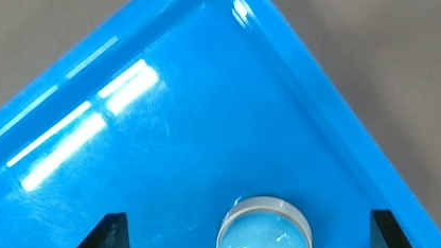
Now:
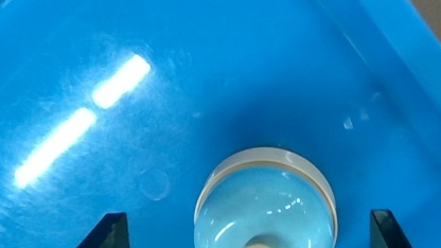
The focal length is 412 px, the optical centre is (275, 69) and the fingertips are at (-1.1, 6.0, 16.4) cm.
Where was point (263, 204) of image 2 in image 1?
[263, 237]
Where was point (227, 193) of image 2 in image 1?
[240, 229]
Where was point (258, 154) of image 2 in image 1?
[261, 202]
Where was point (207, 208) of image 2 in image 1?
[226, 238]
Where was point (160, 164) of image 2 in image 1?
[193, 206]
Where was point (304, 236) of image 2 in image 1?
out of view
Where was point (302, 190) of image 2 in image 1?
[288, 228]
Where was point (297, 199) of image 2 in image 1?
[284, 234]
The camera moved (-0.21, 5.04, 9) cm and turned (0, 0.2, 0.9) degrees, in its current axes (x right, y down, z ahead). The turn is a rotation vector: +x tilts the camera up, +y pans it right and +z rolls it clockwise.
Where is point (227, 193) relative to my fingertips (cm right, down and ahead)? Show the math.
Same point in image 1: (240, 229)
Lens distortion: small
With the camera's turn undone = (240, 229) rotated by (0, -0.2, -0.9) degrees = (241, 230)
Shift in y = 230 - 193 = 37 px
Pixels from centre = 230 - 69 = 161 px
Depth = (focal length * move down - pixels from centre * move ahead) / shift = (412 * 5.04 - 161 * 9) / 37 = (2076.48 - 1449) / 37 = 627.48 / 37 = 17.0 cm
Right of the camera = (x - centre x) * depth / focal length = (227 - 275) * 17.0 / 412 = -2.0 cm
Down from the camera = (y - centre y) * depth / focal length = (193 - 69) * 17.0 / 412 = 5.1 cm
From the fingertips = (right, down, depth) - fingertips = (-2.0, 5.1, 17.0) - (-1.1, 6.0, 16.4) = (-0.9, -0.9, 0.6) cm
Would the fingertips close on that exact spot? maybe
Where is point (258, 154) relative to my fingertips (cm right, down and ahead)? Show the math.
Same point in image 1: (261, 202)
Lens distortion: small
With the camera's turn undone = (261, 202) rotated by (0, -0.2, -0.9) degrees = (262, 202)
Shift in y = 202 - 154 = 48 px
Pixels from centre = 202 - 69 = 133 px
Depth = (focal length * move down - pixels from centre * move ahead) / shift = (412 * 5.04 - 133 * 9) / 48 = (2076.48 - 1197) / 48 = 879.48 / 48 = 18.3 cm
Right of the camera = (x - centre x) * depth / focal length = (258 - 275) * 18.3 / 412 = -0.8 cm
Down from the camera = (y - centre y) * depth / focal length = (154 - 69) * 18.3 / 412 = 3.8 cm
From the fingertips = (right, down, depth) - fingertips = (-0.8, 3.8, 18.3) - (-1.1, 6.0, 16.4) = (0.3, -2.2, 1.9) cm
Would the fingertips close on that exact spot? no
